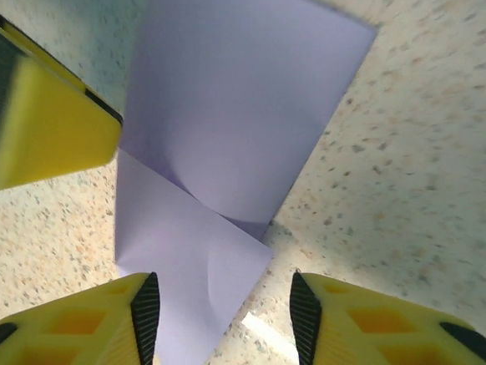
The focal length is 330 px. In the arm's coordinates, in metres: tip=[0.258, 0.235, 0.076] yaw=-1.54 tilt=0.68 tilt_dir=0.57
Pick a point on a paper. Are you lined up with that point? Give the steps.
Paper: pixel (245, 66)
Where the gripper would land, going straight down: (277, 255)
Error right in the picture ≈ -0.012 m
Error up in the picture ≈ 0.093 m
Picture right, in the arm's axes = (cos(yaw), sin(yaw)) = (cos(-1.54), sin(-1.54)) = (0.031, -1.000)
Picture up, in the arm's axes = (-sin(yaw), cos(yaw)) = (1.000, 0.031)
Move = error right · picture right + error up · picture up = -0.012 · (0.031, -1.000) + 0.093 · (1.000, 0.031) = (0.093, 0.015) m
Target = tip + move = (0.258, 0.235) + (0.093, 0.015) = (0.351, 0.250) m
Distance to move = √(0.093² + 0.015²) = 0.094 m
Lined up (within 0.02 m)? 0.094 ≥ 0.02, so no
